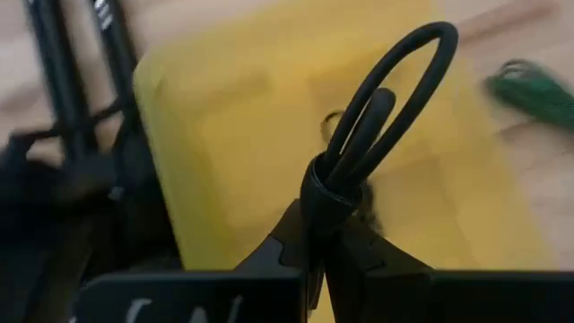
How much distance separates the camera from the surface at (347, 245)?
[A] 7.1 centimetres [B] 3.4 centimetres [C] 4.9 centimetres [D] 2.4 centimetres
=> A
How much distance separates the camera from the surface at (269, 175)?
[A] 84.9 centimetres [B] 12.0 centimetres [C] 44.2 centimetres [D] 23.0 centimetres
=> D
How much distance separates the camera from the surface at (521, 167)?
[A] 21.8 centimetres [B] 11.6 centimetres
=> A
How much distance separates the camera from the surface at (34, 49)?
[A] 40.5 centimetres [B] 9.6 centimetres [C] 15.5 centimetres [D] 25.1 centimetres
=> D
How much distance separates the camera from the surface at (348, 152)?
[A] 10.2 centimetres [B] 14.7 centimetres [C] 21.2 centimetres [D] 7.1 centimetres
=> D
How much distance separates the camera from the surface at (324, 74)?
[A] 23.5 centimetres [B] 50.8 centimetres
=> A
